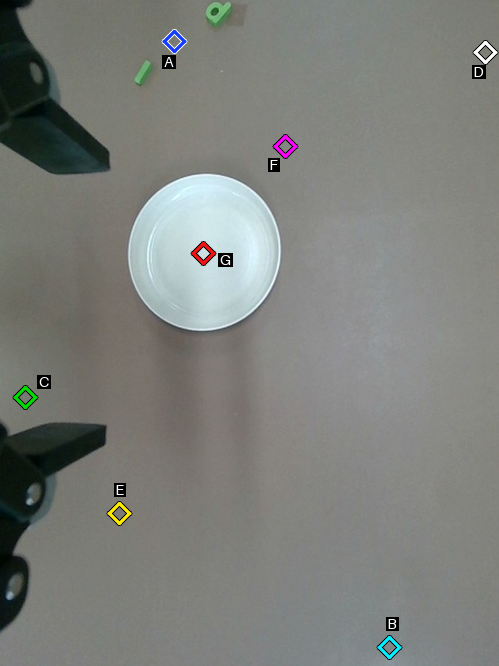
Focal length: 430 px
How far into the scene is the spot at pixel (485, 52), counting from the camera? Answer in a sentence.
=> The camera is separated from the spot at pixel (485, 52) by 50.8cm.
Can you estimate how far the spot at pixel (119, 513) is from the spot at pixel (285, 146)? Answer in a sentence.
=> A string stretched from the spot at pixel (285, 146) to the spot at pixel (119, 513) would measure 53.6cm.
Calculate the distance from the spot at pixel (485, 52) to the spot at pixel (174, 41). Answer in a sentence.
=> The straight-line distance between the spot at pixel (485, 52) and the spot at pixel (174, 41) is 39.8cm.
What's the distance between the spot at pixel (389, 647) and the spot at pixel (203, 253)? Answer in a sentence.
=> In the real scene, the spot at pixel (389, 647) and the spot at pixel (203, 253) are separated by 54.6cm, point to point.
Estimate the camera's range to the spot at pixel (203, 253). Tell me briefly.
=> The spot at pixel (203, 253) sits 55.7cm from the camera.
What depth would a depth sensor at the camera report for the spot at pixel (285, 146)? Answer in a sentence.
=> The camera sees the spot at pixel (285, 146) at a depth of 54.6cm.
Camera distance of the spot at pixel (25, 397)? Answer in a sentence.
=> Measured from the camera, the spot at pixel (25, 397) is 60.2cm away.
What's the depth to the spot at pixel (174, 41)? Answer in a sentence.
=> The z-distance from the camera to the spot at pixel (174, 41) is 57.1cm.
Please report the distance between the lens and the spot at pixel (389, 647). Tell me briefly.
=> The camera depth at the spot at pixel (389, 647) is 52.1cm.
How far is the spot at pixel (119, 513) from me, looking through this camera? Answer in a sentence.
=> From the viewpoint of this photo, the spot at pixel (119, 513) is 57.7cm away.
